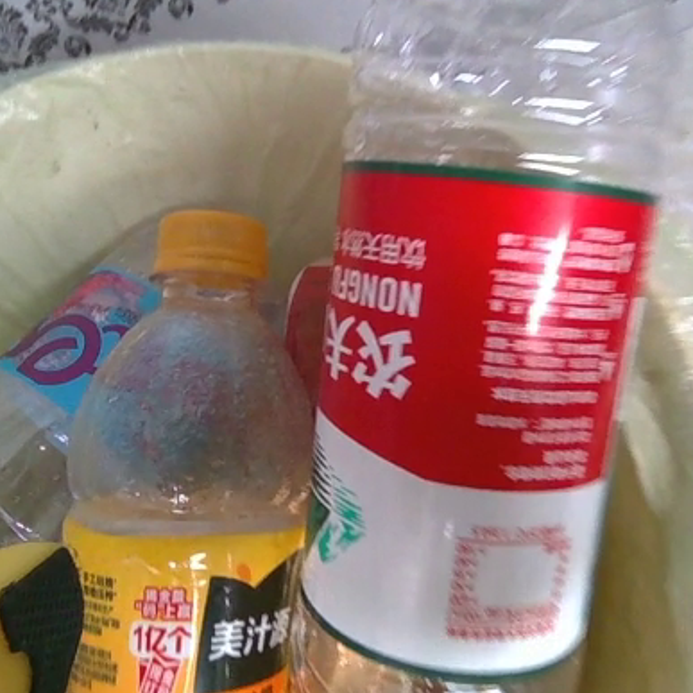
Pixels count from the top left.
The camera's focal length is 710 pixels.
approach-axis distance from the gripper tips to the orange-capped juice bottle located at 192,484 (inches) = 2.4
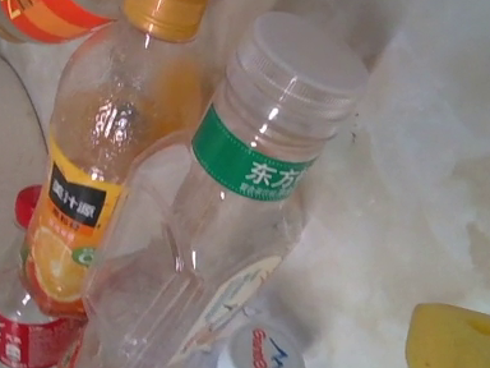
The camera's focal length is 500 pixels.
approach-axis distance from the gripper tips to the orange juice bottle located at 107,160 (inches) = 4.6
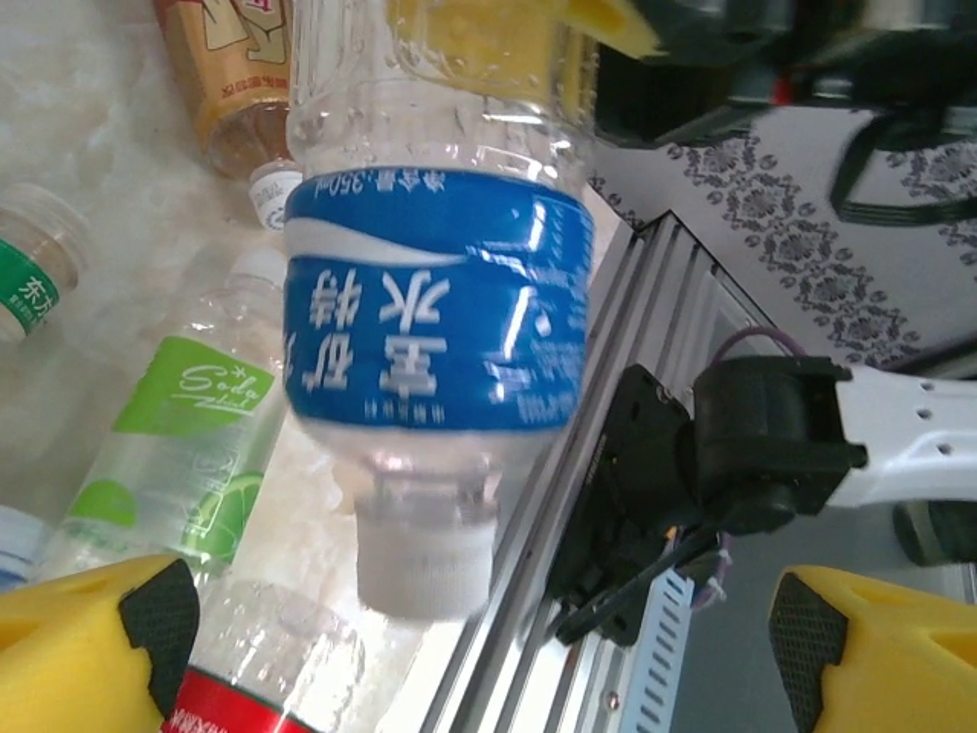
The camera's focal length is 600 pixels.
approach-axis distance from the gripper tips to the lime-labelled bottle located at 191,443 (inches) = 4.3
